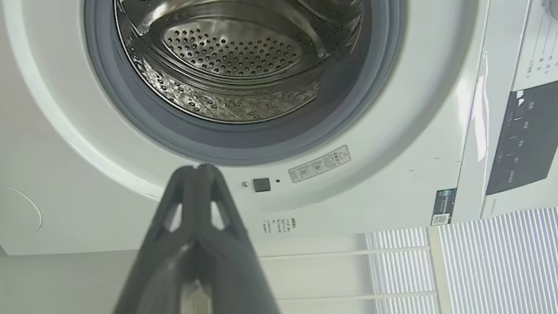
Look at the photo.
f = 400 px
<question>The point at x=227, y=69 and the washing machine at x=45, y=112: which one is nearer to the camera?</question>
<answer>The washing machine at x=45, y=112.</answer>
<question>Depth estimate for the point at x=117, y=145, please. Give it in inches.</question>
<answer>Approx. 20.0 inches.</answer>
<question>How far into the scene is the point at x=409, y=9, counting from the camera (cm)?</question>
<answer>Approx. 42.7 centimetres.</answer>
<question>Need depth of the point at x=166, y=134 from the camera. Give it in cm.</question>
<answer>Approx. 51.1 centimetres.</answer>
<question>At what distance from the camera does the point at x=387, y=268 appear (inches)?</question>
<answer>Approx. 75.9 inches.</answer>
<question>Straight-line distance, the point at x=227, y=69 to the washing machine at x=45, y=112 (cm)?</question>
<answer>Approx. 46.9 centimetres.</answer>
